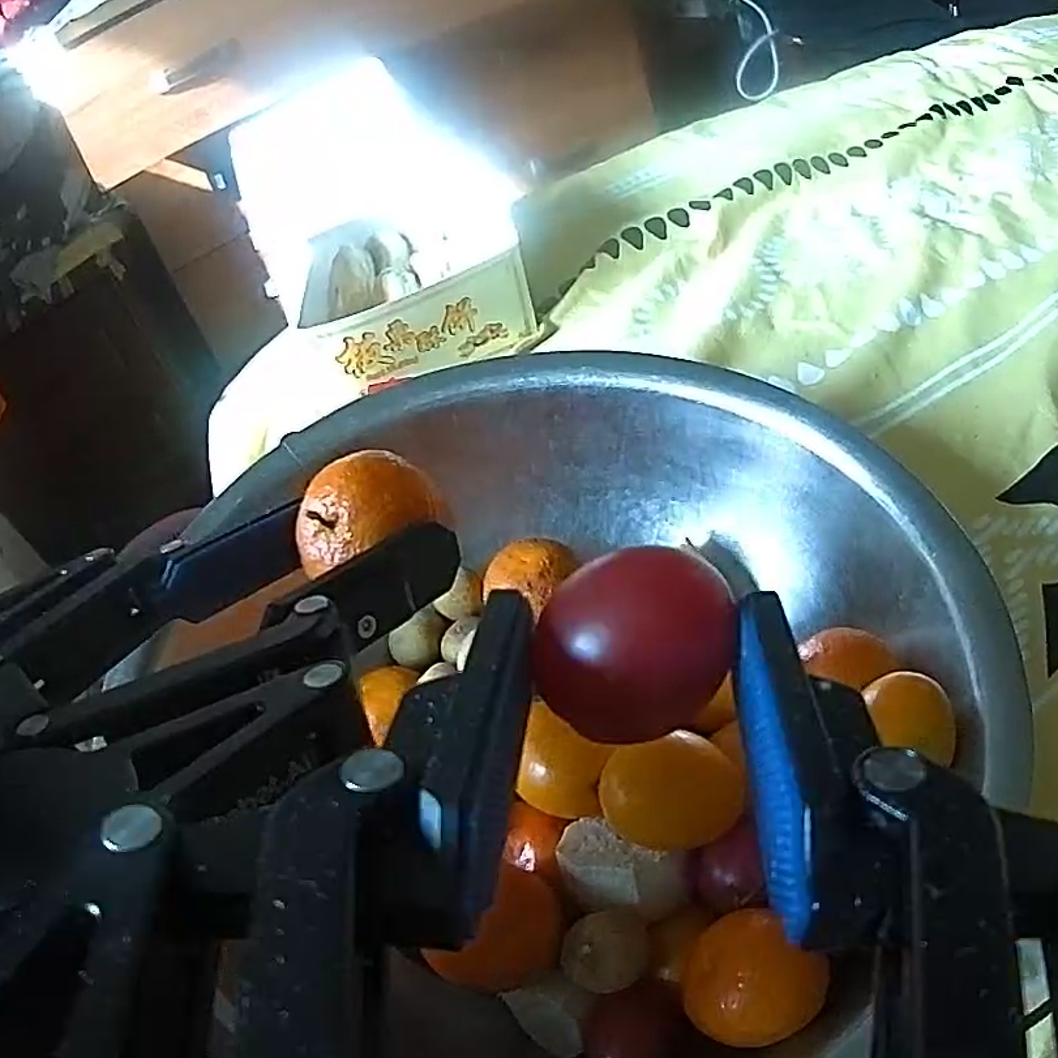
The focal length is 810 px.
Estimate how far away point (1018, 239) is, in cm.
44.3
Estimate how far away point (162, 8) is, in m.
0.713
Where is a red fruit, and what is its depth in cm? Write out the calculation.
Position in the image: (635, 637)
Edges: (534, 645), (733, 645)
Apparent size = 733 - 534 = 199 px
True size ≈ 2.8 cm
Depth = focal length · true size / apparent size = 810 · 2.8 / 199 = 11.4 cm
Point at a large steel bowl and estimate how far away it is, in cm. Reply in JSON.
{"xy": [592, 449], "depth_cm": 31.4}
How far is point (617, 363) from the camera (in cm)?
31.0
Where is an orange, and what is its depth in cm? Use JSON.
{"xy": [752, 990], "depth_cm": 15.4}
